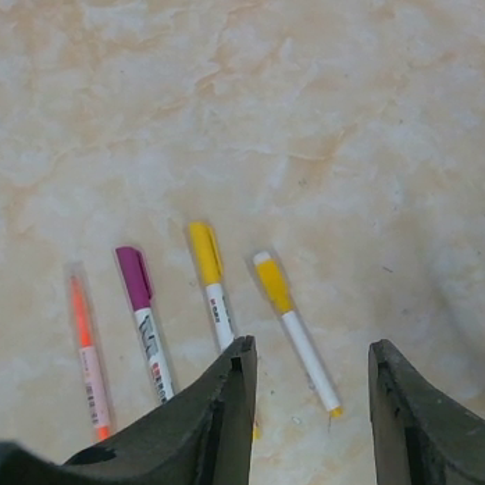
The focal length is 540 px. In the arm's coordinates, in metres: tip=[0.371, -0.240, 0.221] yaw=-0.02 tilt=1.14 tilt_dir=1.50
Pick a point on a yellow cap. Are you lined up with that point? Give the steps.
Yellow cap: at (203, 242)
Spot straight below the gripper: (285, 397)
Error right in the picture ≈ -0.054 m
Error up in the picture ≈ 0.096 m
Picture right, in the arm's axes = (cos(yaw), sin(yaw)) = (cos(-0.02), sin(-0.02)) = (1.000, -0.020)
Picture up, in the arm's axes = (-sin(yaw), cos(yaw)) = (0.020, 1.000)
Move = error right × picture right + error up × picture up = -0.054 × (1.000, -0.020) + 0.096 × (0.020, 1.000) = (-0.052, 0.097) m
Goal = tip + move = (0.371, -0.240) + (-0.052, 0.097) = (0.319, -0.143) m
Length of the move = √((-0.052)² + 0.097²) = 0.110 m
Lined up (within 0.02 m)? 0.110 ≥ 0.02, so no
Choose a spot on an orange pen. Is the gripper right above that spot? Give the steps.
Orange pen: at (99, 407)
Spot straight below the gripper: (285, 397)
Error right in the picture ≈ -0.111 m
Error up in the picture ≈ -0.007 m
Picture right, in the arm's axes = (cos(yaw), sin(yaw)) = (cos(-0.02), sin(-0.02)) = (1.000, -0.020)
Picture up, in the arm's axes = (-sin(yaw), cos(yaw)) = (0.020, 1.000)
Move = error right × picture right + error up × picture up = -0.111 × (1.000, -0.020) + (-0.007) × (0.020, 1.000) = (-0.111, -0.005) m
Goal = tip + move = (0.371, -0.240) + (-0.111, -0.005) = (0.260, -0.245) m
Length of the move = √((-0.111)² + (-0.005)²) = 0.111 m
Lined up (within 0.02 m)? 0.111 ≥ 0.02, so no
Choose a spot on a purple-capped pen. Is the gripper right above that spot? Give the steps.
Purple-capped pen: at (132, 268)
Spot straight below the gripper: (285, 397)
Error right in the picture ≈ -0.097 m
Error up in the picture ≈ 0.077 m
Picture right, in the arm's axes = (cos(yaw), sin(yaw)) = (cos(-0.02), sin(-0.02)) = (1.000, -0.020)
Picture up, in the arm's axes = (-sin(yaw), cos(yaw)) = (0.020, 1.000)
Move = error right × picture right + error up × picture up = -0.097 × (1.000, -0.020) + 0.077 × (0.020, 1.000) = (-0.095, 0.079) m
Goal = tip + move = (0.371, -0.240) + (-0.095, 0.079) = (0.276, -0.161) m
Length of the move = √((-0.095)² + 0.079²) = 0.124 m
Lined up (within 0.02 m)? 0.124 ≥ 0.02, so no
